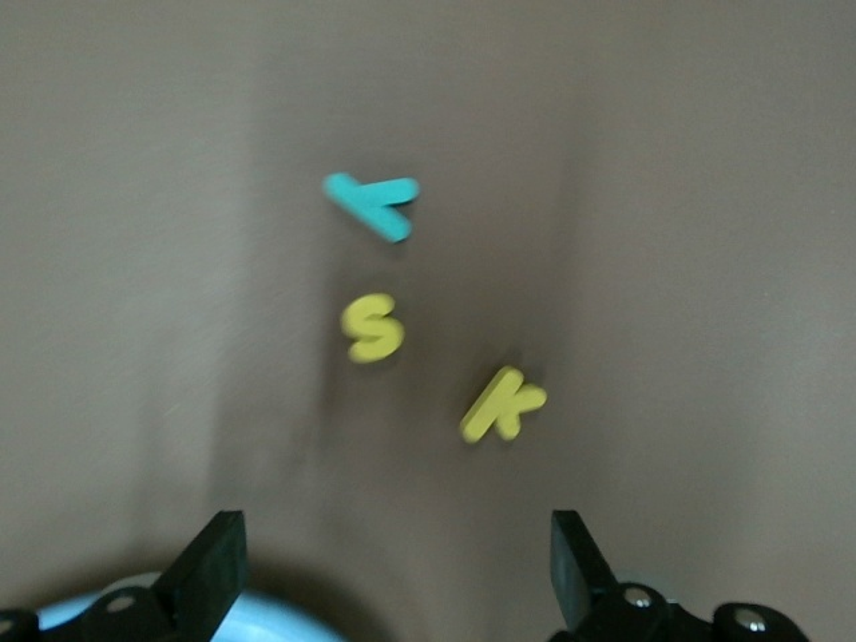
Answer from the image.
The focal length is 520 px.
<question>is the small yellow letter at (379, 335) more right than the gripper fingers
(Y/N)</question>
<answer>N</answer>
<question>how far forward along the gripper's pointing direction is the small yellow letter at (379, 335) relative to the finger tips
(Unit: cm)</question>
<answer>4.3 cm</answer>
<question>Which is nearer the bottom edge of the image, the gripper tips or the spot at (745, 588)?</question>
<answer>the spot at (745, 588)</answer>
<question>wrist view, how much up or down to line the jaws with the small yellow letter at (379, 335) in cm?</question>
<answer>5.6 cm up</answer>
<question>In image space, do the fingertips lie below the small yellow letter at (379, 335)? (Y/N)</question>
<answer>Y</answer>
